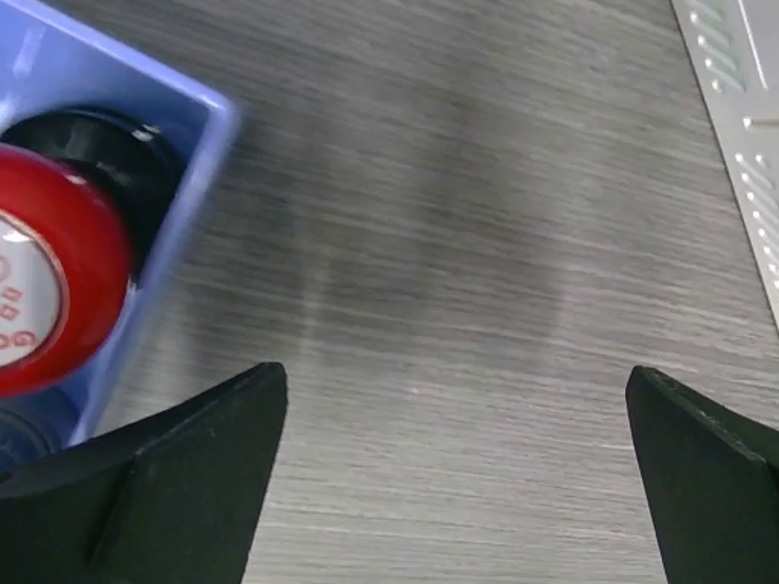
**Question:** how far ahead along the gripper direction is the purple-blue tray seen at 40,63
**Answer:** 1.8 in

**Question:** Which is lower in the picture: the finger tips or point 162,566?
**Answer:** point 162,566

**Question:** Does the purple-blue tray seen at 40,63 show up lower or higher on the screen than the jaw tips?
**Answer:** higher

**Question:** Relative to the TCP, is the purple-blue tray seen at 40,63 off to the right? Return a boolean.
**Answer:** false

